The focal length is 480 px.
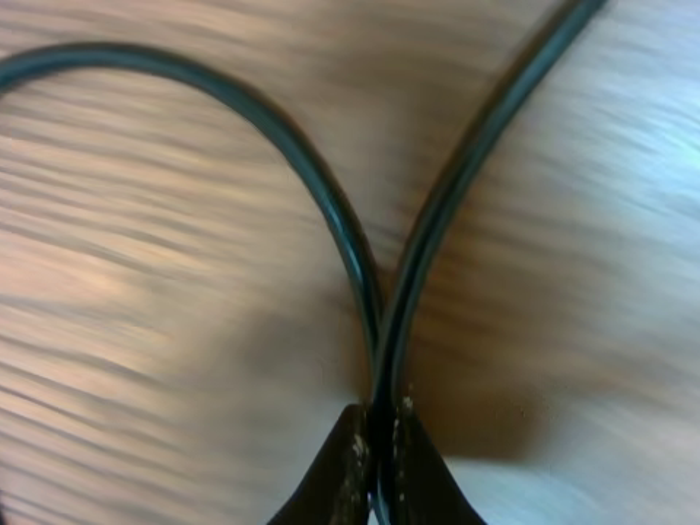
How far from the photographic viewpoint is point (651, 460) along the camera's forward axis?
0.277 ft

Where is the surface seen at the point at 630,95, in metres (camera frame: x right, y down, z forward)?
(0.048, -0.029, 0.077)

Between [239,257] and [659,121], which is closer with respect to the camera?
[659,121]

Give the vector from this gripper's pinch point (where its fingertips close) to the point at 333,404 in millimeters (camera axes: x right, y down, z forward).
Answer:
(-10, -3, 8)

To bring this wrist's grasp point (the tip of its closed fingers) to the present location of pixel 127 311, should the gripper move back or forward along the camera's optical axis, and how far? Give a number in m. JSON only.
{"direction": "forward", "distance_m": 0.022}

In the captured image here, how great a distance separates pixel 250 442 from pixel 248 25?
9.1cm

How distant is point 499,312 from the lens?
0.088 meters

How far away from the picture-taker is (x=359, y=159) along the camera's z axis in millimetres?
93

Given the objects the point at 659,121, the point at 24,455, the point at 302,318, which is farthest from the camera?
the point at 24,455

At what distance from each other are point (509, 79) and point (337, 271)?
4.8 cm

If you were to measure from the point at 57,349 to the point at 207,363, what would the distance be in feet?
0.145

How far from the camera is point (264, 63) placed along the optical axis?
0.317 feet

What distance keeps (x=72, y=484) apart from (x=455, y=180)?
12.8 cm

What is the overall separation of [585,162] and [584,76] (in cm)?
1.5

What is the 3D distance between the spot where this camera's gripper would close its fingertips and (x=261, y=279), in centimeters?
4.0

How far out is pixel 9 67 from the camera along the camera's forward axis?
0.114m

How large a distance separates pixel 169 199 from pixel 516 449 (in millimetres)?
90

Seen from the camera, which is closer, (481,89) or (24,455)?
(481,89)

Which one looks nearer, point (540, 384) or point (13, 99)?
point (540, 384)

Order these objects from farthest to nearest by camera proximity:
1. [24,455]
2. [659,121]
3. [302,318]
[24,455], [302,318], [659,121]

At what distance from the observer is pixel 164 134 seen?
0.105 meters

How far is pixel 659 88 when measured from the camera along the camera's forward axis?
7.5 centimetres

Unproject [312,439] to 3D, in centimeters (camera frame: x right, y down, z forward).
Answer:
(-0.8, 3.9, 10.6)

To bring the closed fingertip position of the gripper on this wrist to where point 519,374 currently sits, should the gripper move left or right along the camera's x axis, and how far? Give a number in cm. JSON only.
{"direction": "right", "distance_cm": 2.6}

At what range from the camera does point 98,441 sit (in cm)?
12.7

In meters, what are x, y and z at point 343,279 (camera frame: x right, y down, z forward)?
(-0.001, 0.003, 0.096)

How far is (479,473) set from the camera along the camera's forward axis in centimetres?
9.5
